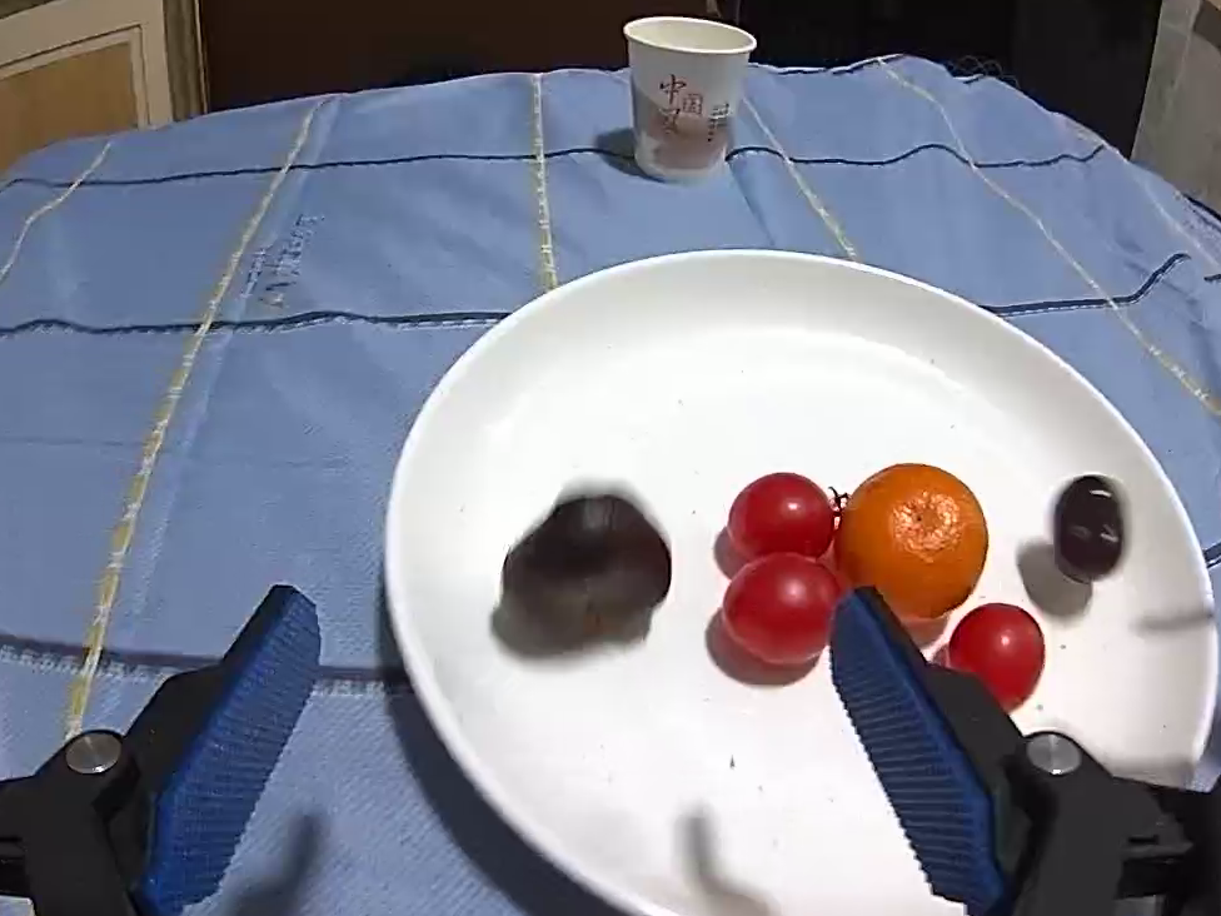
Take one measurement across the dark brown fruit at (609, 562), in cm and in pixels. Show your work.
Real size ~ 4.2 cm
Edges: (504, 589), (669, 548)
Size in pixels = sqrt((669 - 504)**2 + (589 - 548)**2) = 170 px
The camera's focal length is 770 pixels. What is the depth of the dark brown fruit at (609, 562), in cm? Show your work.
Depth = focal length * real size / size in pixels = 770 * 4.2 / 170 = 19.0 cm
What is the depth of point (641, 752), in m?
0.176
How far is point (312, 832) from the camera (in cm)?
16.4
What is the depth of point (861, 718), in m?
0.099
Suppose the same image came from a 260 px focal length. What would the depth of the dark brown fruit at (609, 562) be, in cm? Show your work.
Depth = focal length * real size / size in pixels = 260 * 4.2 / 170 = 6.4 cm
